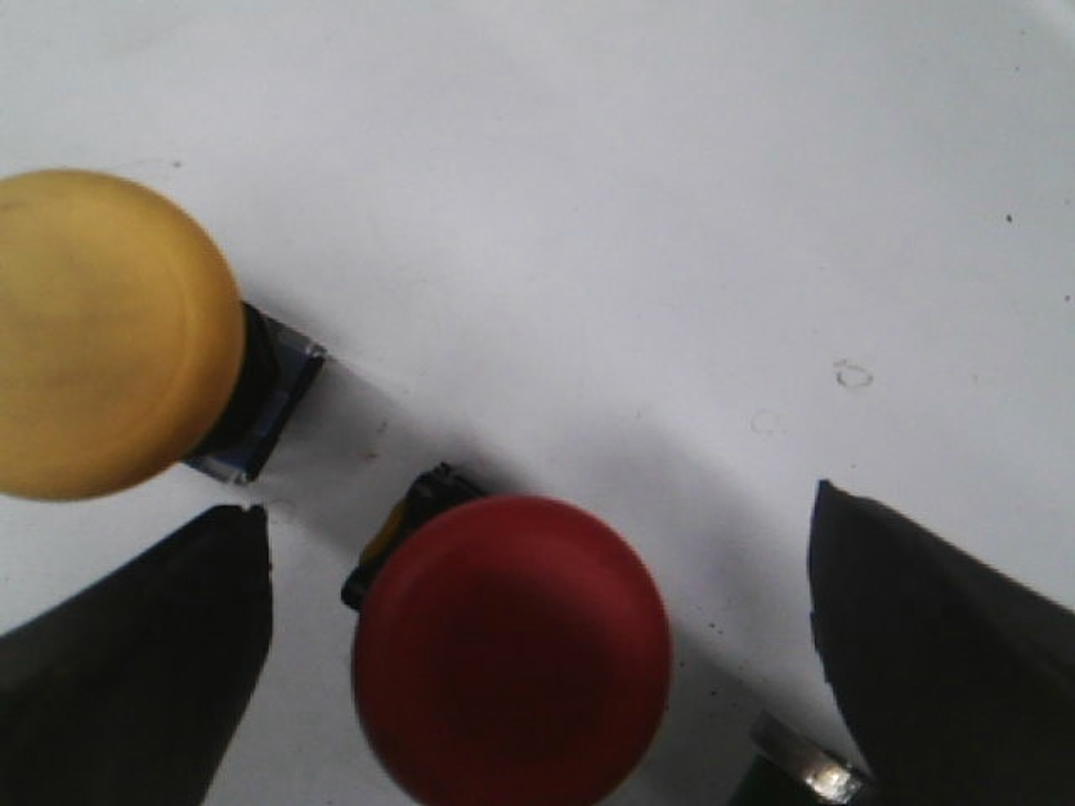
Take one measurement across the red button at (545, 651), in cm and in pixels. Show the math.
Real span ≈ 3.8 cm
Endpoints: (355, 651), (671, 651)
Apparent span = 671 - 355 = 316 px
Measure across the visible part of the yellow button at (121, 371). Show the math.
Real span ≈ 3.6 cm
Endpoints: (121, 180), (121, 487)
Apparent span = 487 - 180 = 307 px
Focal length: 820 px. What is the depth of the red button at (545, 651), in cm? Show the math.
Distance from the camera = focal length * real span / apparent span = 820 * 3.8 / 316 = 9.9 cm
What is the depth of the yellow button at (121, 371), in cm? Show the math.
Distance from the camera = focal length * real span / apparent span = 820 * 3.6 / 307 = 9.6 cm
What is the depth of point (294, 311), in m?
0.172
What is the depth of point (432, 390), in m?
0.175
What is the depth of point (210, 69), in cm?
17.4
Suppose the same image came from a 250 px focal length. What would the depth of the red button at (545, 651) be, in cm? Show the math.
Distance from the camera = focal length * real span / apparent span = 250 * 3.8 / 316 = 3.0 cm
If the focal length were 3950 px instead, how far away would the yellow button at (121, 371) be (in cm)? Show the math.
Distance from the camera = focal length * real span / apparent span = 3950 * 3.6 / 307 = 46.3 cm
